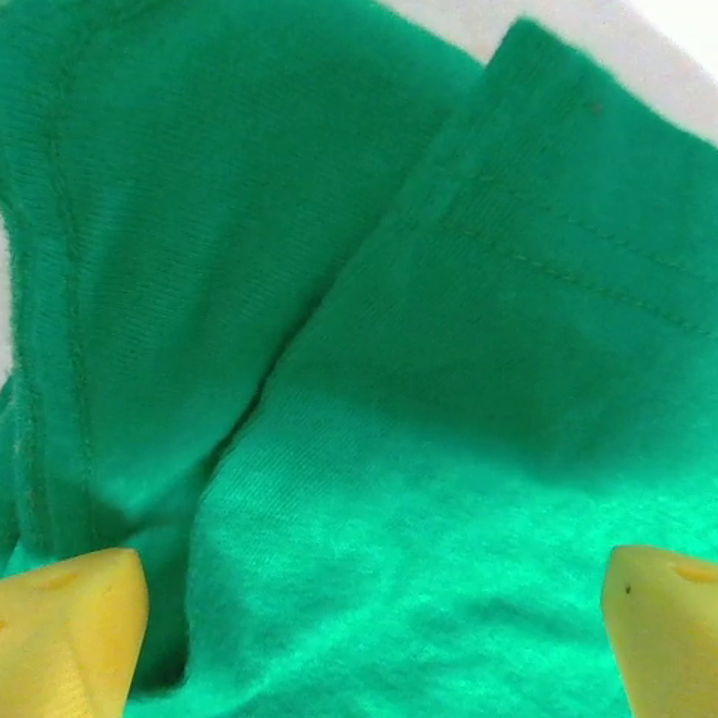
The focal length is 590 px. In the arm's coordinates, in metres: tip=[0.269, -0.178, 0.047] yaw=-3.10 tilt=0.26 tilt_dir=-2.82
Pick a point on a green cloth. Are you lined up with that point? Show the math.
Green cloth: at (398, 328)
Spot straight below the gripper: (355, 525)
Error right in the picture ≈ 0.008 m
Error up in the picture ≈ 0.036 m
Picture right, in the arm's axes = (cos(yaw), sin(yaw)) = (cos(-3.10), sin(-3.10)) = (-0.999, -0.042)
Picture up, in the arm's axes = (-sin(yaw), cos(yaw)) = (0.042, -0.999)
Move = error right × picture right + error up × picture up = 0.008 × (-0.999, -0.042) + 0.036 × (0.042, -0.999) = (-0.006, -0.036) m
New position = tip + move = (0.269, -0.178) + (-0.006, -0.036) = (0.263, -0.214) m
Distance to move = √((-0.006)² + (-0.036)²) = 0.036 m
Lined up (within 0.02 m)? 0.036 ≥ 0.02, so no
